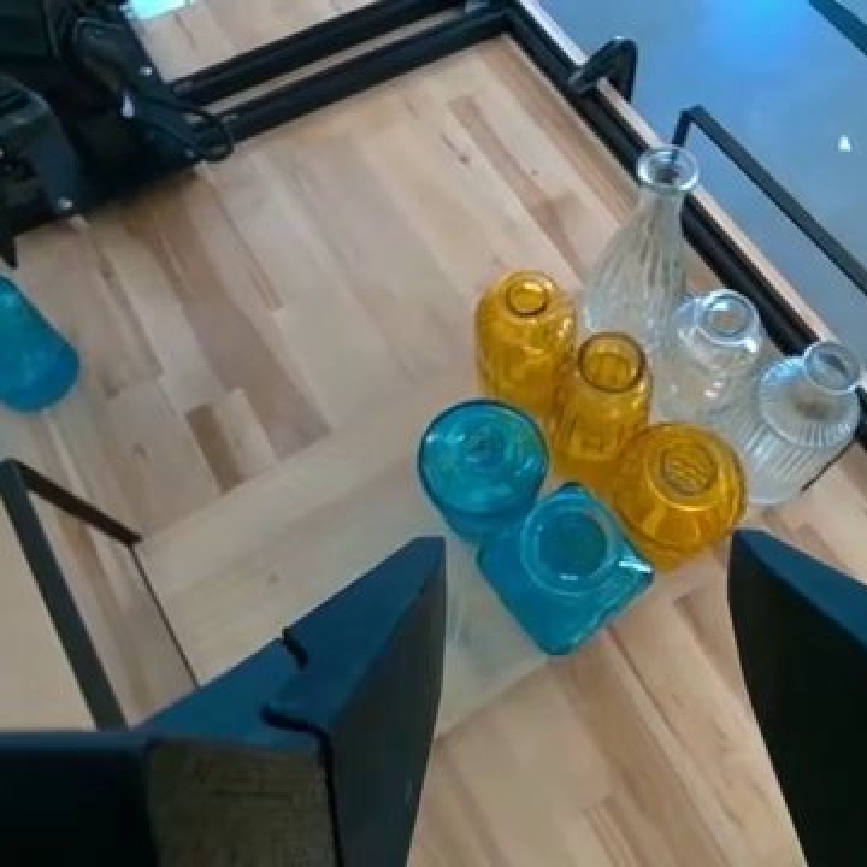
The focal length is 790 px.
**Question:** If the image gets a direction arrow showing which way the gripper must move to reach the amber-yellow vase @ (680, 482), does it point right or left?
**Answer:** right

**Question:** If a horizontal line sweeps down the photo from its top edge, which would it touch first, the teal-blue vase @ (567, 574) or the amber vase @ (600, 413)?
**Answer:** the amber vase

